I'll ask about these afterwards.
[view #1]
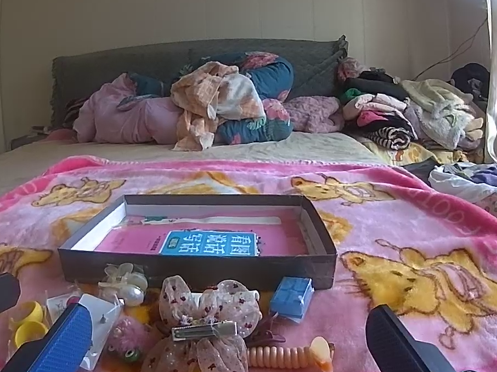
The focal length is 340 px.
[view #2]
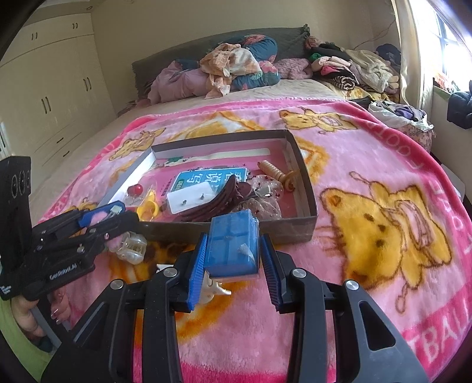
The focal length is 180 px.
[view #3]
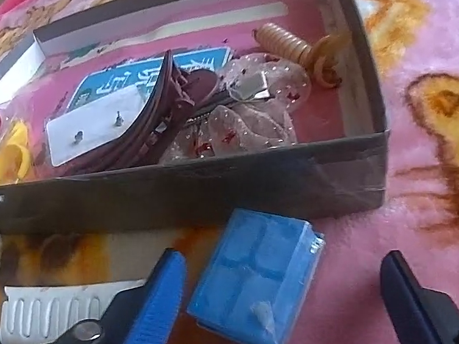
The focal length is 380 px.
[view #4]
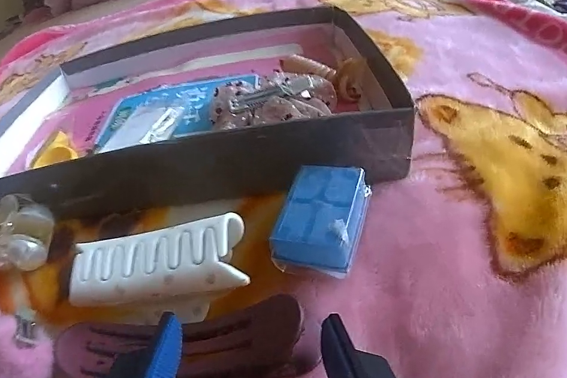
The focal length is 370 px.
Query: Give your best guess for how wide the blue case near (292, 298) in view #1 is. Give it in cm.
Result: From the image, the width of the blue case near (292, 298) in view #1 is estimated at 3.4 cm.
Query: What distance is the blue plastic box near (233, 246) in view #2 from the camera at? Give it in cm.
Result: From the lens, the blue plastic box near (233, 246) in view #2 is about 10.3 cm away.
